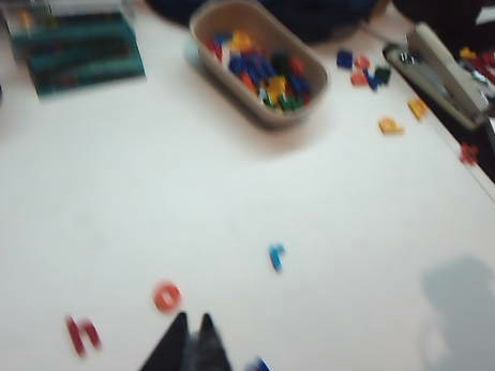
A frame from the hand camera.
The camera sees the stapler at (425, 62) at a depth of 0.713 m.
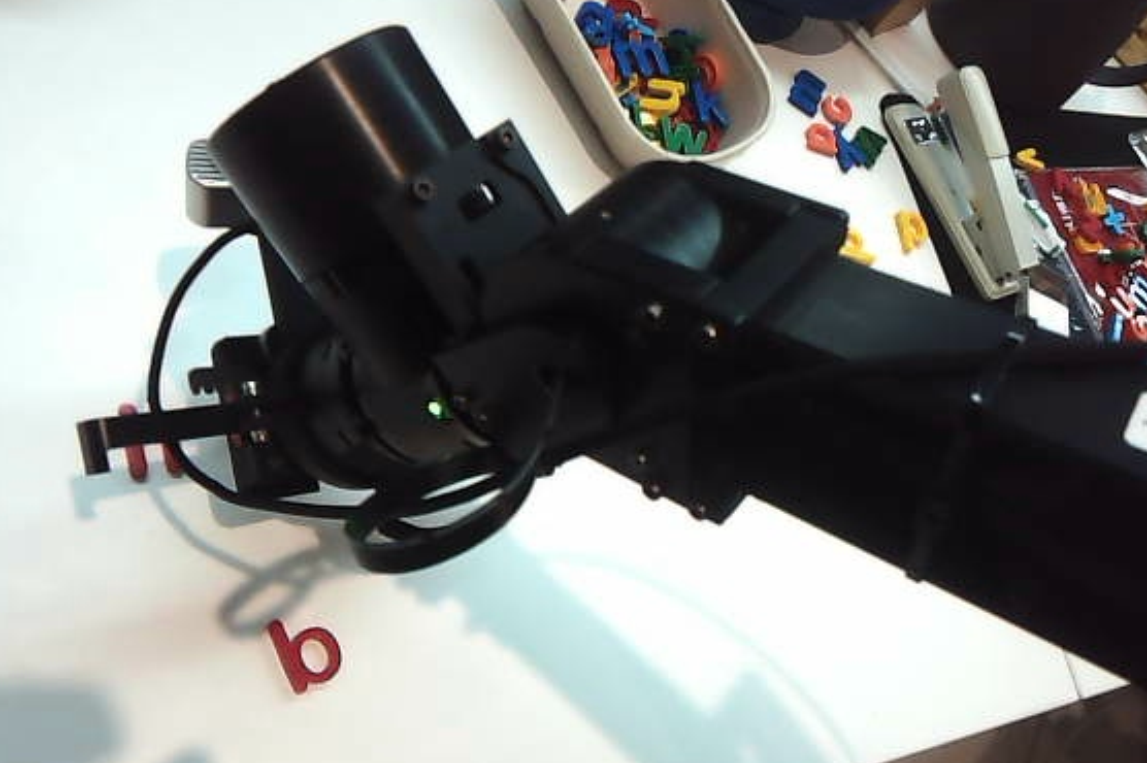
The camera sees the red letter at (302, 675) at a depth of 0.388 m.
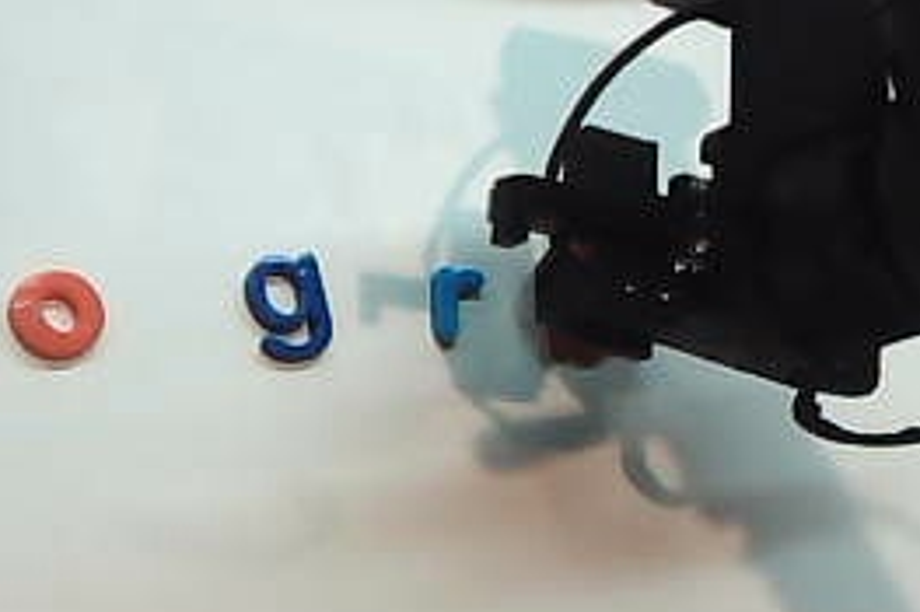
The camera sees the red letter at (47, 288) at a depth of 0.433 m.
